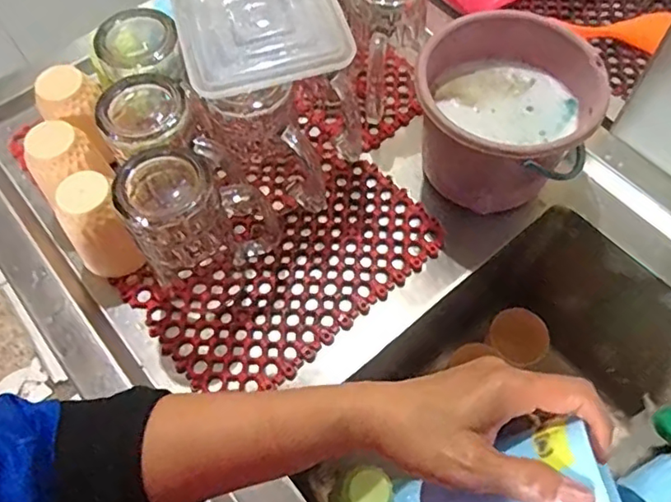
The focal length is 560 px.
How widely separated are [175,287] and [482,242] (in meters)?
0.326

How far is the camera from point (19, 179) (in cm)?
64.0

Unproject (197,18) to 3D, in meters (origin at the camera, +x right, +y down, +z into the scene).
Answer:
(-0.124, -0.209, 0.502)

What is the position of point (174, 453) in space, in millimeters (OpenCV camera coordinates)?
(-90, 113, 314)

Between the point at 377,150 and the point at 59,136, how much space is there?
0.334 metres

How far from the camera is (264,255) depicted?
585 millimetres

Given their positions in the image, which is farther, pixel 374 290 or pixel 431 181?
pixel 431 181

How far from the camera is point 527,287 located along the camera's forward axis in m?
0.759

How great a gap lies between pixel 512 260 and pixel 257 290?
32.8 cm

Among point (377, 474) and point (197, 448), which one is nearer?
point (197, 448)

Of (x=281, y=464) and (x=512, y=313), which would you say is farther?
(x=512, y=313)

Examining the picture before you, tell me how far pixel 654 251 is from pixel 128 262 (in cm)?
53.8

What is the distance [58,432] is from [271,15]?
37.8 cm

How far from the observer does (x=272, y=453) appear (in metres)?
0.313

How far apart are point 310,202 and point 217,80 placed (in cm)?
16.2

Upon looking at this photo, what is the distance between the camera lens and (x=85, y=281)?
579mm

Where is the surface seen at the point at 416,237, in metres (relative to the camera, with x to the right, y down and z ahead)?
(0.085, -0.014, 0.592)

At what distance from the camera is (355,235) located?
597 mm

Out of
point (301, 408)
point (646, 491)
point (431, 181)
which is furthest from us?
point (646, 491)

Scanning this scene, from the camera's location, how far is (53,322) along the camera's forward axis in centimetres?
53.8

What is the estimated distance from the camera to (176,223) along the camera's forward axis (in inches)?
17.04

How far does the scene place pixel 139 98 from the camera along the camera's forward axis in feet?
1.615

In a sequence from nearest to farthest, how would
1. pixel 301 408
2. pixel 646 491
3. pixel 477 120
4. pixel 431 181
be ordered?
1. pixel 301 408
2. pixel 477 120
3. pixel 431 181
4. pixel 646 491
